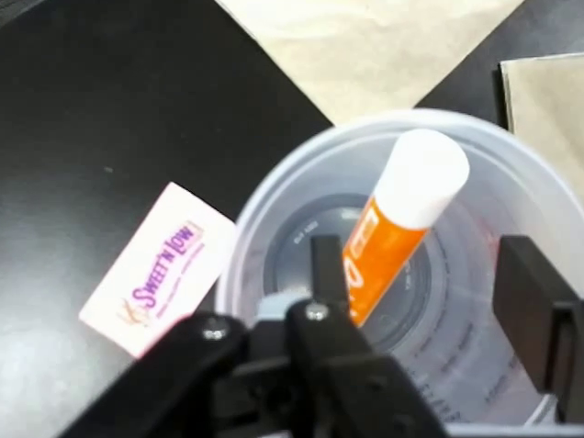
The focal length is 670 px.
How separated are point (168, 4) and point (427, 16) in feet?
0.335

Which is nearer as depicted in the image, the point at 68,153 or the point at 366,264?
the point at 366,264

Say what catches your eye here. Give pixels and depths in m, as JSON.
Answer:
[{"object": "marker", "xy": [384, 247], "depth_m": 0.177}, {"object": "pink packet", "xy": [162, 266], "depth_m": 0.256}]

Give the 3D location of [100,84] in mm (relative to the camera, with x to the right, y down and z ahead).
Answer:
(-73, -52, 257)

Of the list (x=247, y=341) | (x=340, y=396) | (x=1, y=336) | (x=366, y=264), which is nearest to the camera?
(x=340, y=396)

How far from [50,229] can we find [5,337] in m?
0.043

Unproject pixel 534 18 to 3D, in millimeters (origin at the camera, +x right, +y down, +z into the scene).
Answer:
(98, -81, 271)

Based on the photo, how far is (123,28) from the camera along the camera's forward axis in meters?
0.258

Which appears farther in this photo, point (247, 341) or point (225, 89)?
point (225, 89)

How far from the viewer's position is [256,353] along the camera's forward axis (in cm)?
12.2

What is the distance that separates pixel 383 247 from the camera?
0.581 feet

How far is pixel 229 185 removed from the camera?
26.0cm

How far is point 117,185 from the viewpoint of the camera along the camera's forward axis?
25.7 centimetres

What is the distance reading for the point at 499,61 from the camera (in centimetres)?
26.9

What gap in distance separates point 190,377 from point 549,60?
0.723 ft

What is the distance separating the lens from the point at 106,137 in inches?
10.11

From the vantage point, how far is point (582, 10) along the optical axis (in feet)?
0.893
